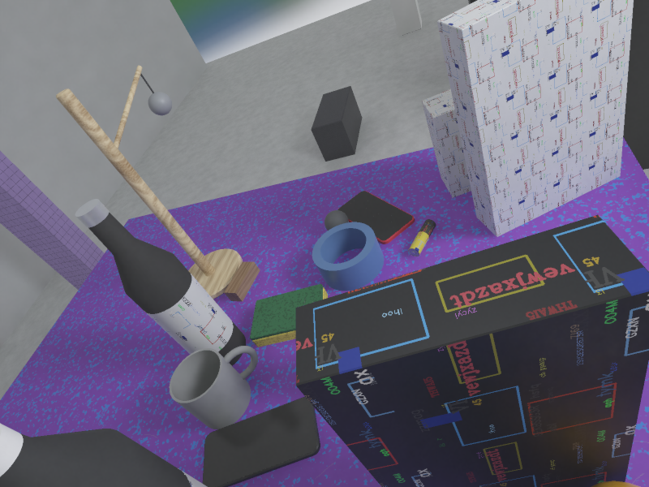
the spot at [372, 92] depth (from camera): 107.6 in.
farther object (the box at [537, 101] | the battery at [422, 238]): The battery.
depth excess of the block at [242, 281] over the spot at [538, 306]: 20.7 in.
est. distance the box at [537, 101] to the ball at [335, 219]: 13.8 in.
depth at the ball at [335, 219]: 29.0 in.
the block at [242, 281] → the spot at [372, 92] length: 90.0 in.
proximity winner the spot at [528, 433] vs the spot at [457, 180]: The spot at [528, 433].
